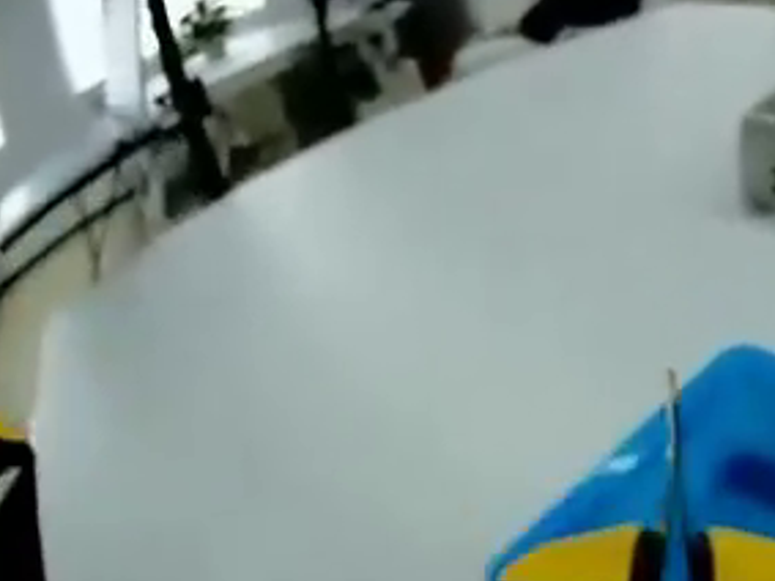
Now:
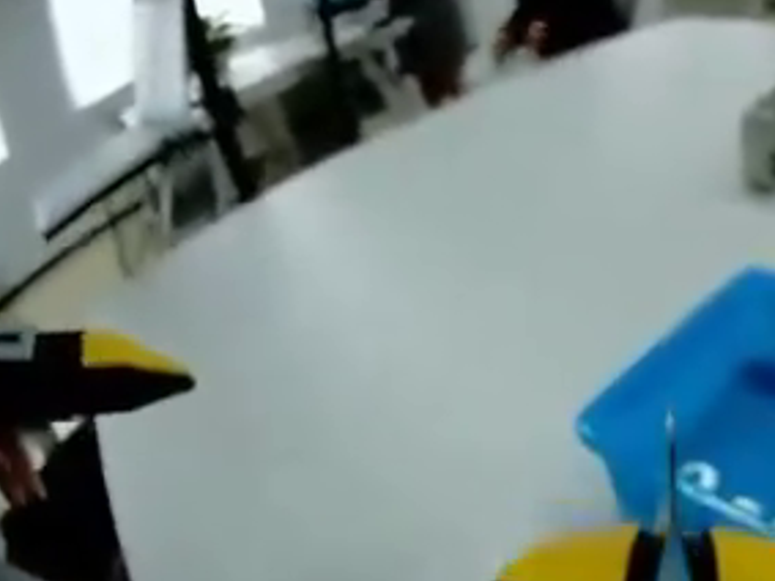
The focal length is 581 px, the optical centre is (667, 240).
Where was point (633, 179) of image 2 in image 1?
[616, 190]
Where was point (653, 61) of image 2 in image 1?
[650, 50]
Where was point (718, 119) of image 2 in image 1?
[718, 122]
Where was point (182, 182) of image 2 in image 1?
[170, 169]
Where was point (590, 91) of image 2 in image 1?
[578, 83]
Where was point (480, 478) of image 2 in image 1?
[407, 574]
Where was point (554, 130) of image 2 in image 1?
[534, 127]
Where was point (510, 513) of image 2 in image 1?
out of view
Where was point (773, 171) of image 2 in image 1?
out of view
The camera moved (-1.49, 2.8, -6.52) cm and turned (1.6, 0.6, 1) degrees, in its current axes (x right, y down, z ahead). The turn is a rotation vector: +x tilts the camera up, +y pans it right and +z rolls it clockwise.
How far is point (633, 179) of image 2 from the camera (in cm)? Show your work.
Same point in image 1: (616, 190)
Lens distortion: small
Without the rotation = (616, 190) rotated by (-1.6, -0.6, -1) degrees = (609, 207)
Disparity in y = 207 - 179 = 28 px
Pixels from centre = 207 - 240 = -33 px
Depth = (focal length · move down - pixels from centre · move ahead) / disparity = (581 · 2.8 - (-33) · (-6.52)) / 28 = (1626.8 - 215.16) / 28 = 1411.64 / 28 = 50.4 cm
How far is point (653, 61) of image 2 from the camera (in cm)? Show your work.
Same point in image 1: (650, 50)
Lens distortion: small
Without the rotation = (650, 50) rotated by (-1.6, -0.6, -1) degrees = (641, 68)
Disparity in x = 641 - 653 = -12 px
Pixels from centre = 641 - 667 = -26 px
Depth = (focal length · move right - pixels from centre · move ahead) / disparity = (581 · (-1.49) - (-26) · (-6.52)) / (-12) = (-865.69 - 169.52) / (-12) = -1035.21 / (-12) = 86.3 cm
